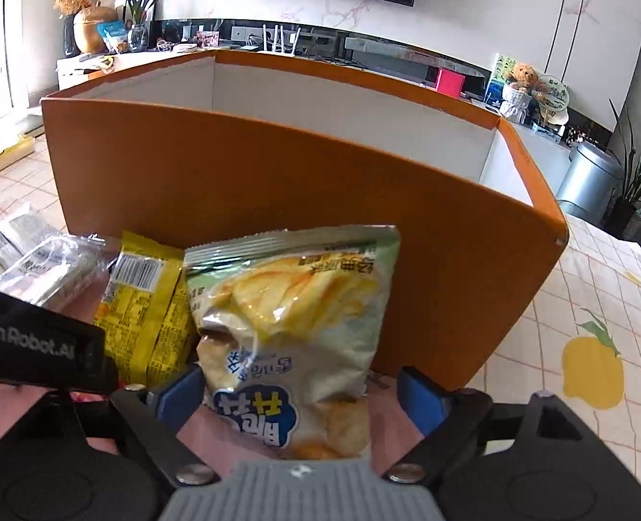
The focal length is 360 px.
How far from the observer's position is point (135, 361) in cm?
15.3

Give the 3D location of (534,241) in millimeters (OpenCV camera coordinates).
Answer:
(82, -9, 121)

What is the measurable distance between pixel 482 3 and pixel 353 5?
0.625 m

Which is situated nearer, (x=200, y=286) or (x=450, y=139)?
(x=200, y=286)

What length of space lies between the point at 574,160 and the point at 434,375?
1.550 m

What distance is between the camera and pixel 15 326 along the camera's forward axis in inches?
2.70

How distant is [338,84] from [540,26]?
1669mm

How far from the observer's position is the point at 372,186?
0.132 metres

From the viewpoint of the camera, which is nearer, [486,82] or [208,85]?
[208,85]

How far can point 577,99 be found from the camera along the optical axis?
1.330m

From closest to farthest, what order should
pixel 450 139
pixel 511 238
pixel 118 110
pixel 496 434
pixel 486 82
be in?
pixel 496 434, pixel 511 238, pixel 118 110, pixel 450 139, pixel 486 82

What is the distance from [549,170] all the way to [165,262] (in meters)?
1.725

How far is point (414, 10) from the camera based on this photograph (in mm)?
1372

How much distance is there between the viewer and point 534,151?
4.512ft

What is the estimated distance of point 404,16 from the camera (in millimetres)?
1406

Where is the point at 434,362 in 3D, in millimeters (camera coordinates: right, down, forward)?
(59, 52, 173)

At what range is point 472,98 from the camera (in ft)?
5.048

